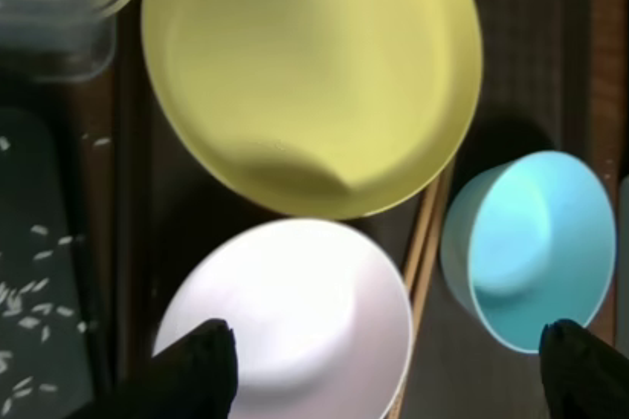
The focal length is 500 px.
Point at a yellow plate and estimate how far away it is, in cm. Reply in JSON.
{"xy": [313, 38], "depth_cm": 27.1}
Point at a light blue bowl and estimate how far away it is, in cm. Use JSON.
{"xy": [530, 236], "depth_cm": 35.1}
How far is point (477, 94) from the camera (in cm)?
30.2
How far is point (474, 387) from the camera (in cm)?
33.2
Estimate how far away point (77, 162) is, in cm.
22.2
